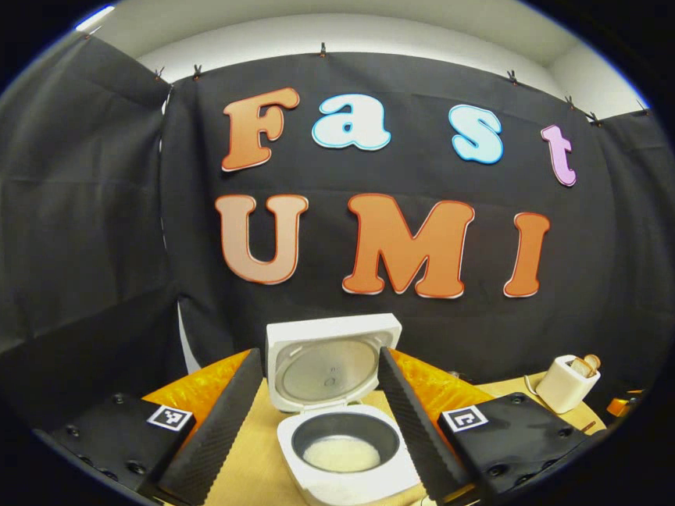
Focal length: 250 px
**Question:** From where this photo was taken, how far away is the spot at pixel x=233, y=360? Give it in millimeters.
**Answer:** 124 millimeters

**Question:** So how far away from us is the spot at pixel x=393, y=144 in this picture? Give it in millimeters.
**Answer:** 640 millimeters

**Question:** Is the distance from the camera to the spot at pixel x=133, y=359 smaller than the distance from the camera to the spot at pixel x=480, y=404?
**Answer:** nope

